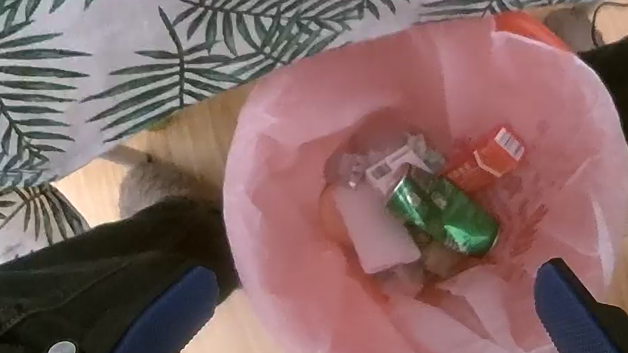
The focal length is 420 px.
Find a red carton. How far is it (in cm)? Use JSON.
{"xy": [483, 160], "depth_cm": 41.9}
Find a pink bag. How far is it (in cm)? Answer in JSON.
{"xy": [468, 339], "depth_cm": 29.2}
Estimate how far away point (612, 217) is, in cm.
26.4
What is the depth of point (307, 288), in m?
0.308
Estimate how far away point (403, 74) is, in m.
0.384
